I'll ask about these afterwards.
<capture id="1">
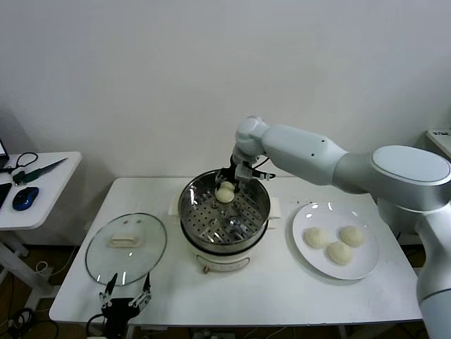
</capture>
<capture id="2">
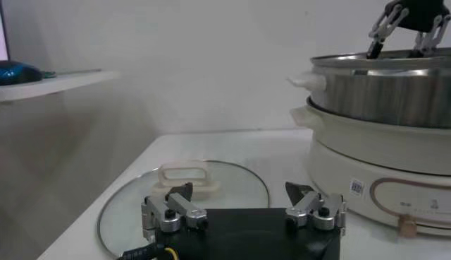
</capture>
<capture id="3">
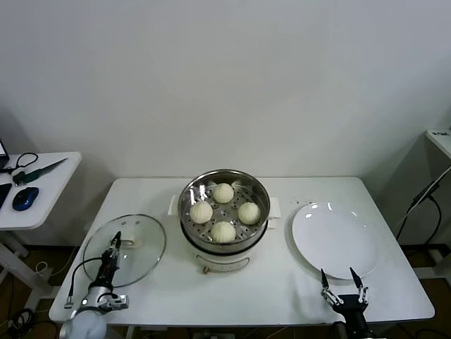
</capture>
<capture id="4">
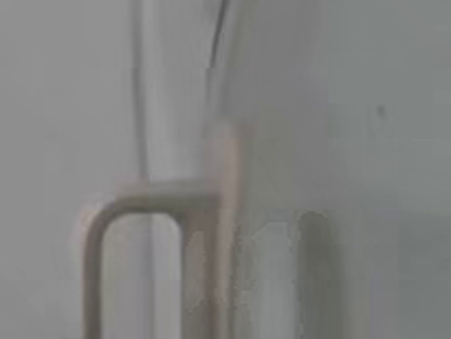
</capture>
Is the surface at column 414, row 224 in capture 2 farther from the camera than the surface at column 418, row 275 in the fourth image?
Yes
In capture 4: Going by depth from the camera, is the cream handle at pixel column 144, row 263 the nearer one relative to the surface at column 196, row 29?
No
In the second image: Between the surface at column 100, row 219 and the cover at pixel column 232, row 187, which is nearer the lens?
The surface at column 100, row 219
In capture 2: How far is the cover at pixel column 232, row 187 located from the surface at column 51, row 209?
0.843 m
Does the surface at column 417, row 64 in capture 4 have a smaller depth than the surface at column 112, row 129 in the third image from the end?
Yes
